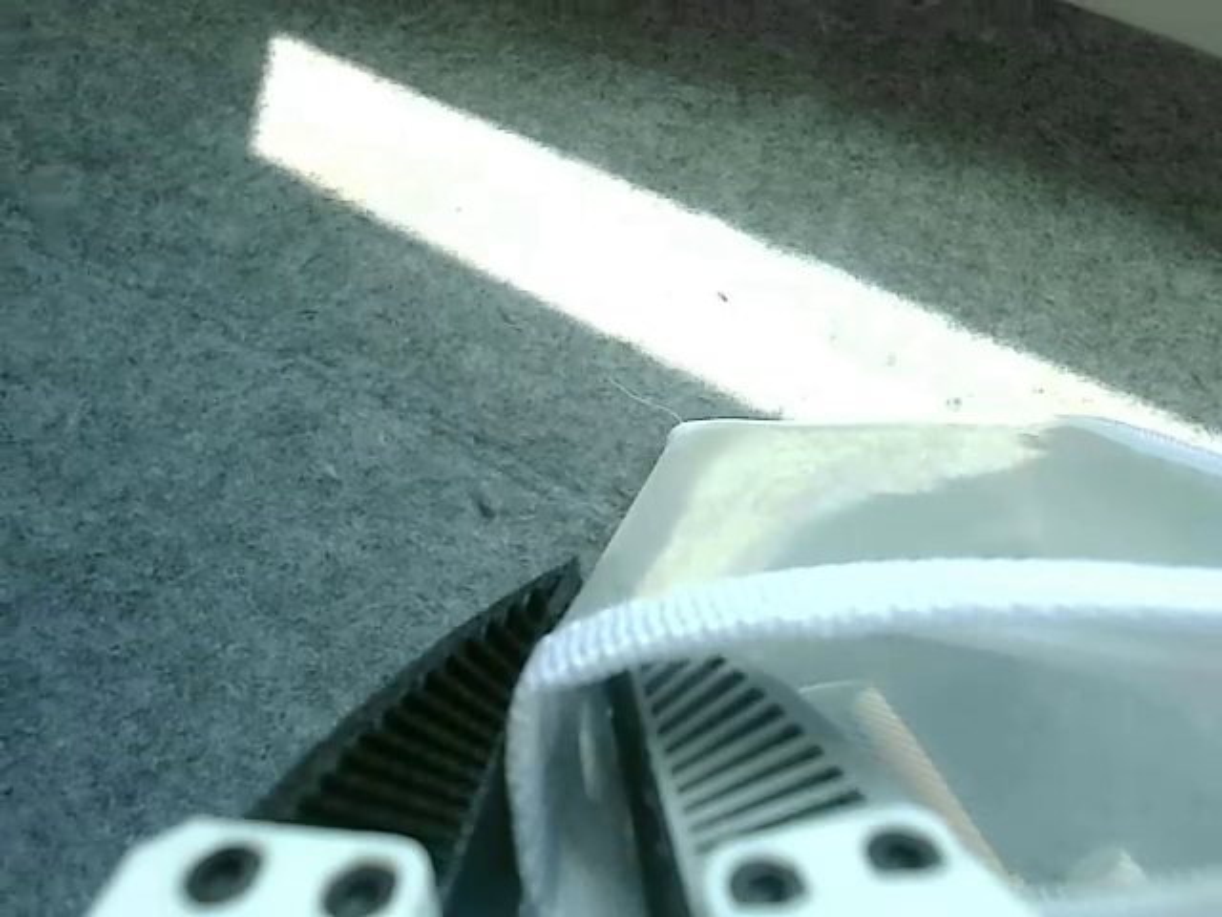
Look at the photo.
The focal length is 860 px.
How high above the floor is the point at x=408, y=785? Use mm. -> 174 mm.
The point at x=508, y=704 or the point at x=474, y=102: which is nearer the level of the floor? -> The point at x=474, y=102.
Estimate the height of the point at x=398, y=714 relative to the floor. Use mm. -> 168 mm.
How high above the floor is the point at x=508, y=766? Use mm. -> 165 mm.
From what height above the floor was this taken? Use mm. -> 272 mm.
